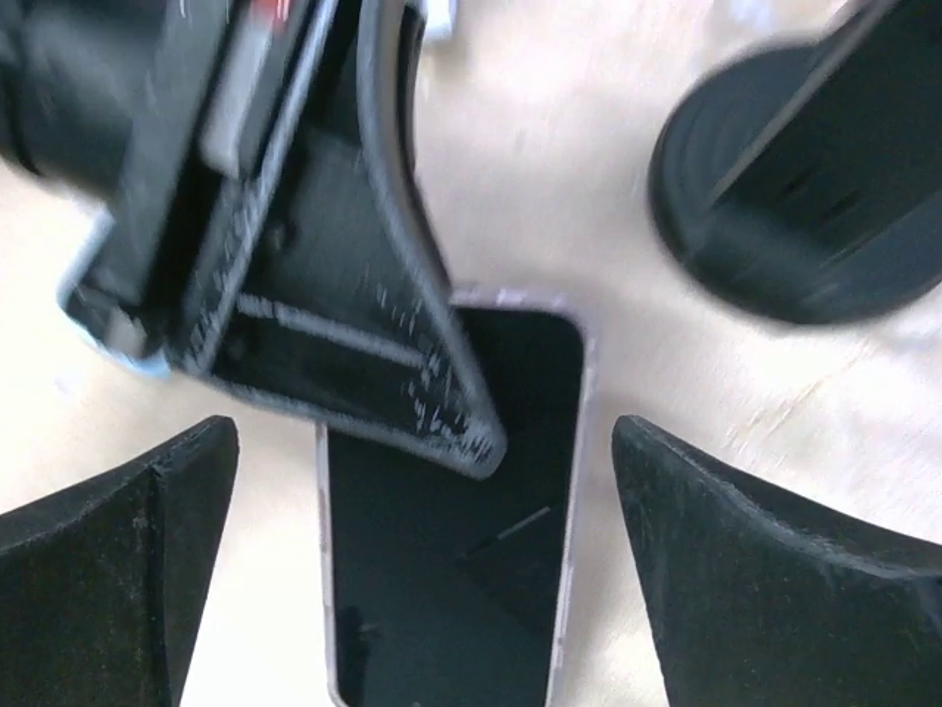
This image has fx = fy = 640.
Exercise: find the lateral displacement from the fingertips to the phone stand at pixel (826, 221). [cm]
7.5 to the right

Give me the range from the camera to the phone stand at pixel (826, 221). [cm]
11.8

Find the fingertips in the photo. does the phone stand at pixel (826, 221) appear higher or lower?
higher

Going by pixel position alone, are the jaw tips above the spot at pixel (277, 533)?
yes

